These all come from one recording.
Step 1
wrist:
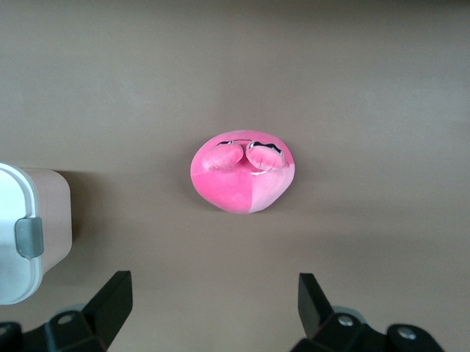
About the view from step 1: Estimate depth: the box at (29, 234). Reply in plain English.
Close to 447 millimetres.

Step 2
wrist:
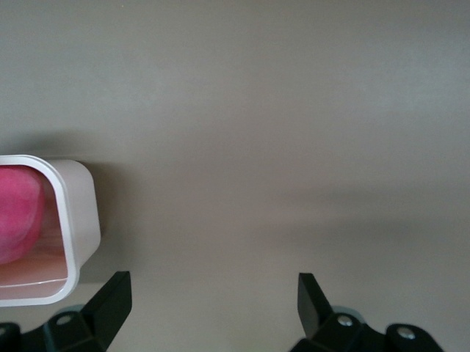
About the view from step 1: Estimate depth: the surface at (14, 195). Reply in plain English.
Looks like 447 millimetres.

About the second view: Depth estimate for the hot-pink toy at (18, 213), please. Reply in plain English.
It's about 437 millimetres away.

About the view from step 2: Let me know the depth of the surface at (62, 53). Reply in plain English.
About 510 millimetres from the camera.

